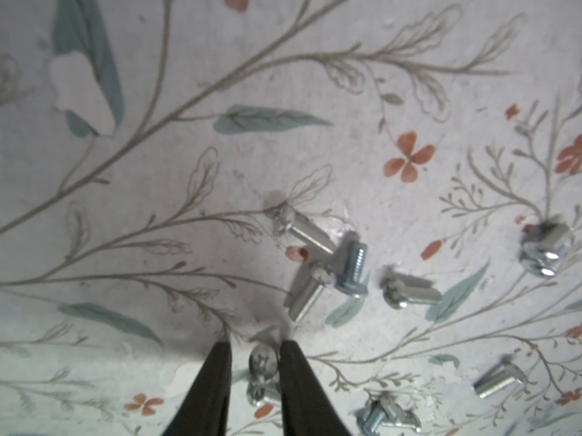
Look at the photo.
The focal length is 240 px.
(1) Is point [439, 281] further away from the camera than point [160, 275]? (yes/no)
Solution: yes
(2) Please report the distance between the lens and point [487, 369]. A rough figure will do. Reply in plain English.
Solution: The camera is 139 mm from point [487, 369].
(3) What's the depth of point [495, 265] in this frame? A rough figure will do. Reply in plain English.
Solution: 104 mm from the camera.
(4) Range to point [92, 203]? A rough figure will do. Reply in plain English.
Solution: It's about 60 mm away.
